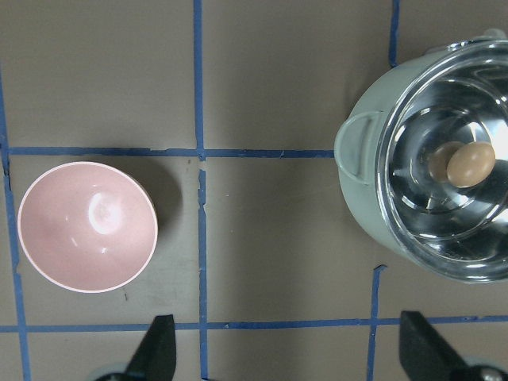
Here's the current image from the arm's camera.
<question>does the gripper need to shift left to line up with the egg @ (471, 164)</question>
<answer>No</answer>
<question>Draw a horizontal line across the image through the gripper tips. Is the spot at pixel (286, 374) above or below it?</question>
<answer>Below</answer>
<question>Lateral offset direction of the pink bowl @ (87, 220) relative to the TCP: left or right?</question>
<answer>Left</answer>
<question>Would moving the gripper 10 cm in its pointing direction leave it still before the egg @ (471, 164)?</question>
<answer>Yes</answer>
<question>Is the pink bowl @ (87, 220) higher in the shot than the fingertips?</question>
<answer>Yes</answer>
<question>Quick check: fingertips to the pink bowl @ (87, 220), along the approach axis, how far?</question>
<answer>313 mm</answer>
